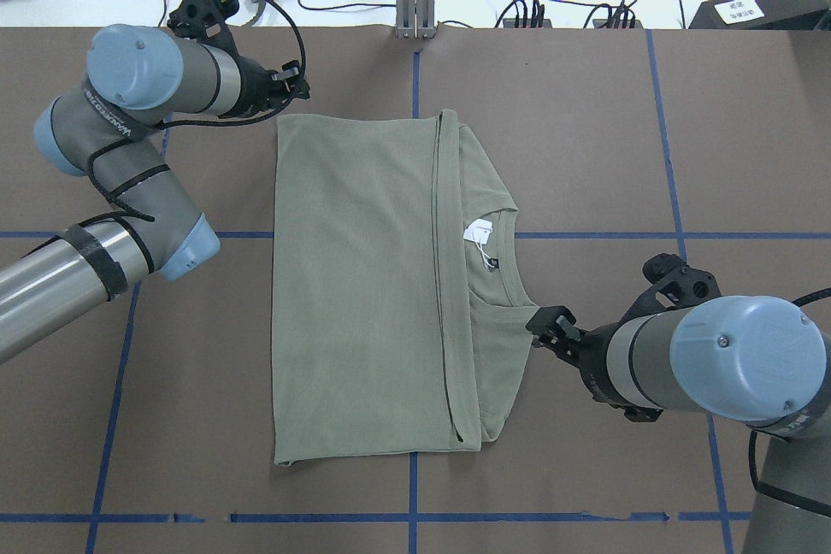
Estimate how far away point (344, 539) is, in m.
0.746
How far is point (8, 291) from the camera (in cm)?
54.6
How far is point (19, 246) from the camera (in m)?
0.887
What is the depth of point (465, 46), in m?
1.028
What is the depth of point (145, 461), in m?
0.779
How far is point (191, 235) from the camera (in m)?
0.651
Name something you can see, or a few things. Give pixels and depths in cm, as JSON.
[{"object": "black labelled box", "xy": [729, 14], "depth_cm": 110.0}, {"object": "aluminium frame post", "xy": [415, 19], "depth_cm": 99.1}, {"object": "white paper price tag", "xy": [479, 232], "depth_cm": 89.7}]
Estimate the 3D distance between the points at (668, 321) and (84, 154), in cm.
58.5
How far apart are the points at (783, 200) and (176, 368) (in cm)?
94.0
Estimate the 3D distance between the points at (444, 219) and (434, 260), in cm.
6.8
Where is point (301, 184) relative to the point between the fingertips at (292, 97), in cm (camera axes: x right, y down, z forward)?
0.3, 11.7, 4.4
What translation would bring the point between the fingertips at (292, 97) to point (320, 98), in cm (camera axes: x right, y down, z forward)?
1.8, -3.9, 12.0
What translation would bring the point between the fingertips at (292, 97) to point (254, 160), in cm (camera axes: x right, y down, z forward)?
-7.8, 7.3, 7.6
